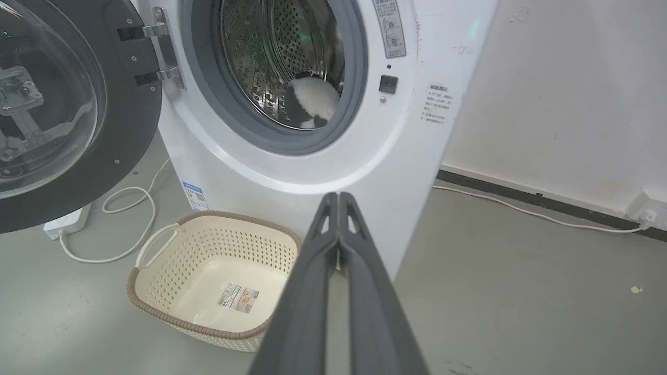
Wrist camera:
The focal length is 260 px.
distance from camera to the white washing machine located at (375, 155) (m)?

0.408 metres

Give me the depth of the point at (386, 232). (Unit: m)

0.476 metres

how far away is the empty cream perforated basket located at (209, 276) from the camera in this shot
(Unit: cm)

62.3 centimetres

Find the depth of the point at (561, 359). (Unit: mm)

502 millimetres

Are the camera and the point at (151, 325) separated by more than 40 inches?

no

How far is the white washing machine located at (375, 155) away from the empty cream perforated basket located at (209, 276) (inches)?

20.0 inches

